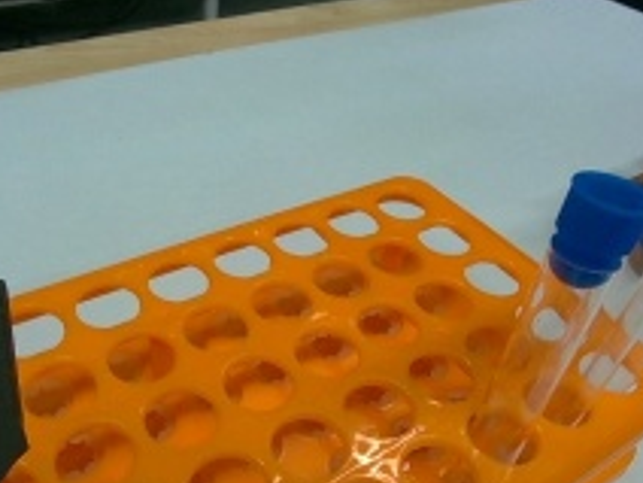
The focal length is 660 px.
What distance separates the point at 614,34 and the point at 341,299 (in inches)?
18.84

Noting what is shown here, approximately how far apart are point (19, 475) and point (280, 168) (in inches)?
8.87

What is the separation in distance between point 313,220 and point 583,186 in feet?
0.359

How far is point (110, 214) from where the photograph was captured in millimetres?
295

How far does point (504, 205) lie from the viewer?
34.4 cm

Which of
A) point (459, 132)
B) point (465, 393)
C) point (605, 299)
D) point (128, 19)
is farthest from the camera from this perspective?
point (128, 19)

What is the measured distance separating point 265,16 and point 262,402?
45.1cm

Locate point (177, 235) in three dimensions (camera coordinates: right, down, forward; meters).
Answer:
(-0.064, -0.003, 0.289)

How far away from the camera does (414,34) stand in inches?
20.17

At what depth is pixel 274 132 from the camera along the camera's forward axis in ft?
1.219

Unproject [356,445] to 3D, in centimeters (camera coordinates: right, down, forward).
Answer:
(0.8, 5.0, 15.8)

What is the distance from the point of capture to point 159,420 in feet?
0.527

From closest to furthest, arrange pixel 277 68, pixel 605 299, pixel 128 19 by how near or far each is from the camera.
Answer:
pixel 605 299
pixel 277 68
pixel 128 19

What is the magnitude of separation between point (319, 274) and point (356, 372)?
0.138 feet

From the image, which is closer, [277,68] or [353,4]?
[277,68]

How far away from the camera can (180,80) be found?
40.7cm

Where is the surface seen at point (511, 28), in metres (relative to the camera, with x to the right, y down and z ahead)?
(0.151, -0.170, 0.550)

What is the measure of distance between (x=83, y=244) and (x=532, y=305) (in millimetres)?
196

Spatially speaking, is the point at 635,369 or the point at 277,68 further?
the point at 277,68

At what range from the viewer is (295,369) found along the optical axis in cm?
17.4

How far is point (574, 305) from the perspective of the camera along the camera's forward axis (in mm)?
142

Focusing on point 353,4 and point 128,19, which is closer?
point 353,4

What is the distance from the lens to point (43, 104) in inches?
14.27
